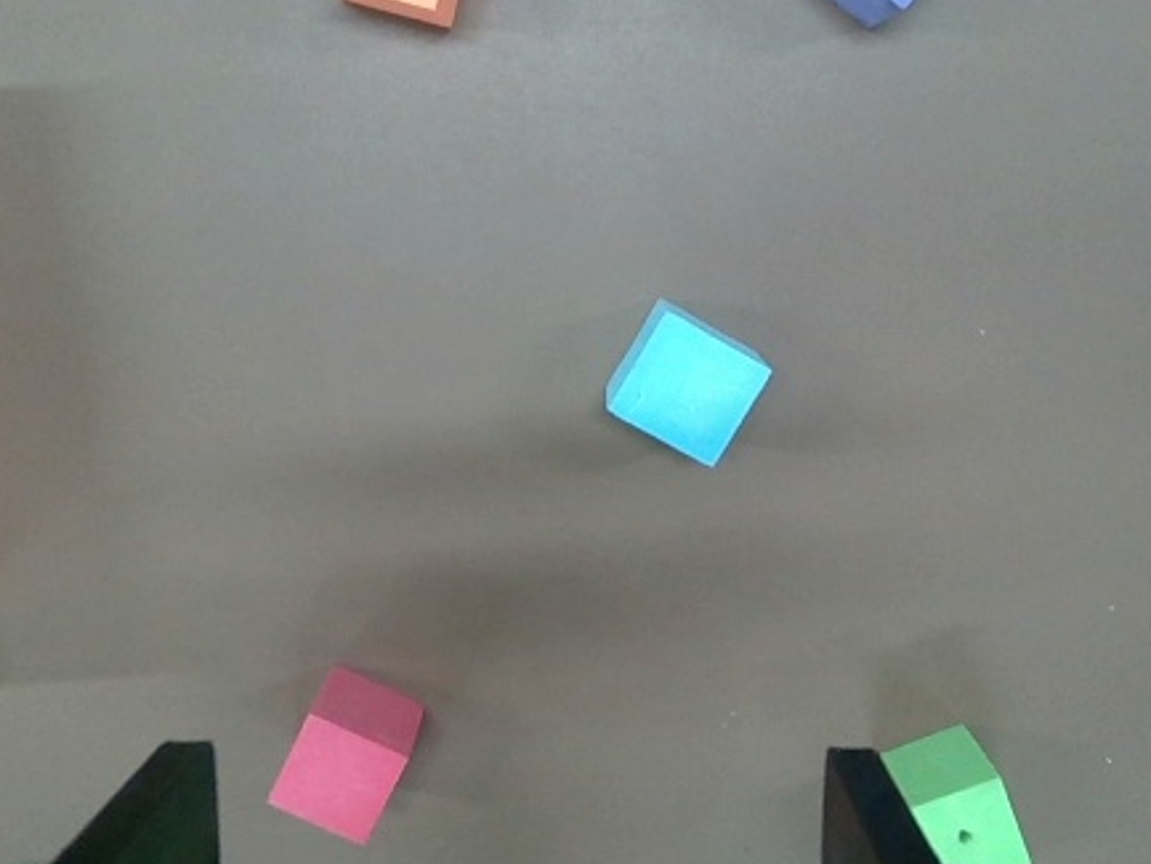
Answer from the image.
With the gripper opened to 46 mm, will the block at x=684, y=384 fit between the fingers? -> no
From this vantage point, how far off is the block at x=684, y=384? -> 0.512 m
